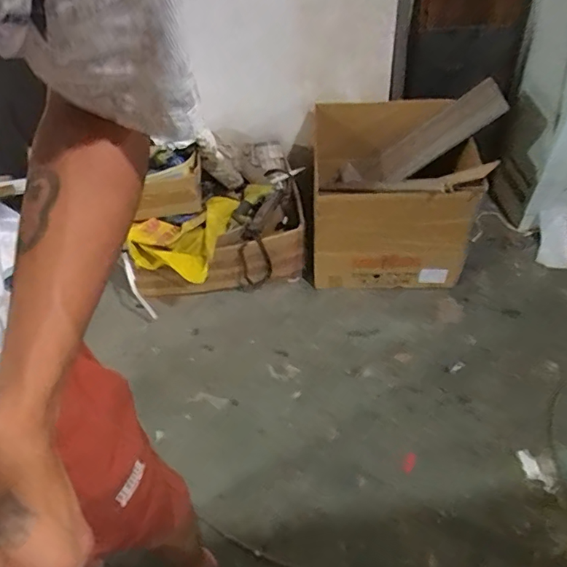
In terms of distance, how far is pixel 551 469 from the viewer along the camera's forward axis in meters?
1.156

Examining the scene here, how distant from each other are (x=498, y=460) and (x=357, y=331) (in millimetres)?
470

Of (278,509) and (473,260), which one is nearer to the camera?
(278,509)

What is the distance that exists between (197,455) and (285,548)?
0.302 m

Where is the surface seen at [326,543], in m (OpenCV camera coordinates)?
(0.095, 0.571, 1.085)

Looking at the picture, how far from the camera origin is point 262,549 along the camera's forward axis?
1.078m

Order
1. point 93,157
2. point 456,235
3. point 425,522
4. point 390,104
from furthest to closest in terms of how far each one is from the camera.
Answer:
point 390,104 > point 456,235 > point 425,522 > point 93,157

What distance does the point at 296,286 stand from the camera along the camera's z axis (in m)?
1.495

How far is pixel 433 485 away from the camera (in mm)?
1150

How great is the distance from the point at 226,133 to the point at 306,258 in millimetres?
455

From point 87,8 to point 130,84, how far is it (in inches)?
2.49

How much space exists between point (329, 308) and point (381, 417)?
13.80 inches

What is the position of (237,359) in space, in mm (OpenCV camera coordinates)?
(-127, 212, 1374)

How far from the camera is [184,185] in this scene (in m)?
1.281

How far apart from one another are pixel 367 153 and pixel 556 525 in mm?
1086

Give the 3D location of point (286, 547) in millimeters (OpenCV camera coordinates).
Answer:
(7, 580, 1084)

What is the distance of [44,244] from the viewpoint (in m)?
0.319

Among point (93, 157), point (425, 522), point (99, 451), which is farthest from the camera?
point (425, 522)

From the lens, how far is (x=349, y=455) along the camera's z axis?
1.205 meters

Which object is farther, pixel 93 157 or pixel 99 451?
pixel 99 451

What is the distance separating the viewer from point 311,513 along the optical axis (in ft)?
3.717

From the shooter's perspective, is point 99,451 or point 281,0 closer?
point 99,451

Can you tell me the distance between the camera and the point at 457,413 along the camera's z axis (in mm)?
1253
